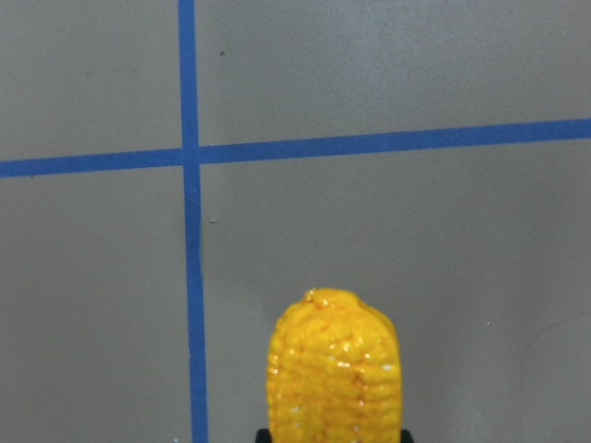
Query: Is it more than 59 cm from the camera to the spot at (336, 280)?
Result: no
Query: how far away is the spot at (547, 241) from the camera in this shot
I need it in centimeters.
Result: about 22.2 cm
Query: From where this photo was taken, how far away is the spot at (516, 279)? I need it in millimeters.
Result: about 224 mm
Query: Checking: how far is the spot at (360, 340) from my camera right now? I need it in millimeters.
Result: about 141 mm
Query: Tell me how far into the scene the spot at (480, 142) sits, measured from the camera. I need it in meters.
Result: about 0.225 m
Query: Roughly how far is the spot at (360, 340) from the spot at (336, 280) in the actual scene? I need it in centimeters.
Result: about 9.5 cm
